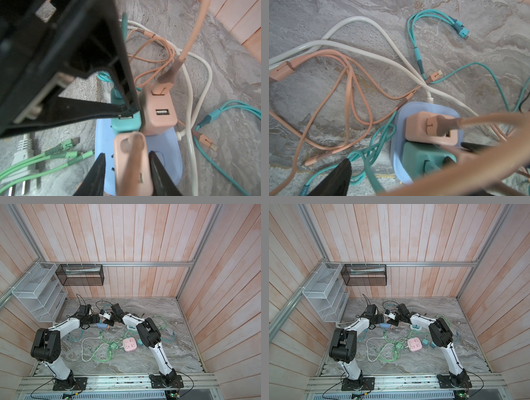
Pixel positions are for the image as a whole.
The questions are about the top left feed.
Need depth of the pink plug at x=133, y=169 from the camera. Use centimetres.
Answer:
The camera is 7.4 cm from the pink plug at x=133, y=169.
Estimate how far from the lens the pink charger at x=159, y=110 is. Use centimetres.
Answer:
Somewhere near 9.8 cm.
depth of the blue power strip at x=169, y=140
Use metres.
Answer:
Around 0.133 m.
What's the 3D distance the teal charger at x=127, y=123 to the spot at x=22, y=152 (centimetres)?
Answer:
It comes to 14.2 cm.
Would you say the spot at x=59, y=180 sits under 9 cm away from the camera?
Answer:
No.
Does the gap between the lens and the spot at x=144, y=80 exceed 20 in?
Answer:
No.
